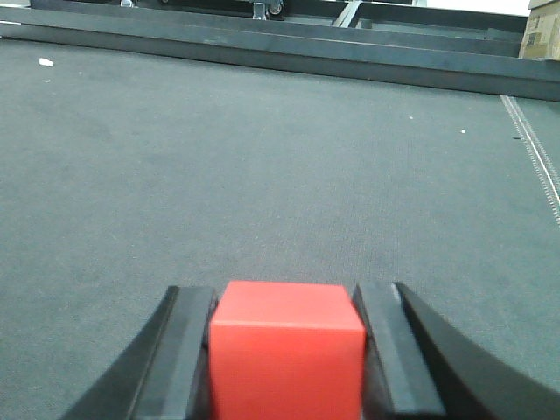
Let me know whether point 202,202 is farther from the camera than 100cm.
Nope
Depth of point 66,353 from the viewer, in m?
0.372m, roughly.
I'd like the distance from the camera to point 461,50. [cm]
Maybe 107.1cm.
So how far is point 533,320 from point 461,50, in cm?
Estimated: 83.0cm.
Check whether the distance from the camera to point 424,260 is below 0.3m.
Nope
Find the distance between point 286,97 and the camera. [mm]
Looks like 862mm.
